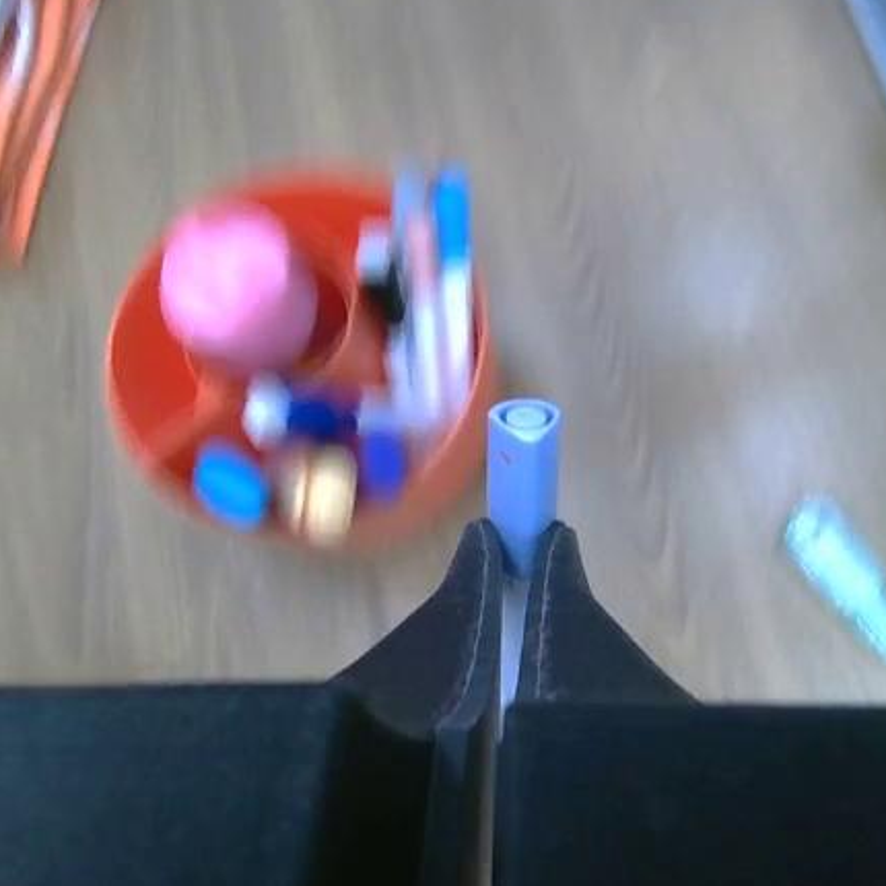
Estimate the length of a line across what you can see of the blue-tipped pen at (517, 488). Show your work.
True size: about 1.2 cm
Opposite edges: (487, 488), (557, 488)
Apparent size = 557 - 487 = 70 px
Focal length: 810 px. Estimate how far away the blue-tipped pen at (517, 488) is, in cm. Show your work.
Depth = focal length * true size / apparent size = 810 * 1.2 / 70 = 13.9 cm
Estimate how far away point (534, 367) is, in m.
0.409
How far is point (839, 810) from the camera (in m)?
0.031
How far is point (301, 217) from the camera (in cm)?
34.3
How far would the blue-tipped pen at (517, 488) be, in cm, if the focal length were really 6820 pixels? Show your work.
Depth = focal length * true size / apparent size = 6820 * 1.2 / 70 = 116.9 cm
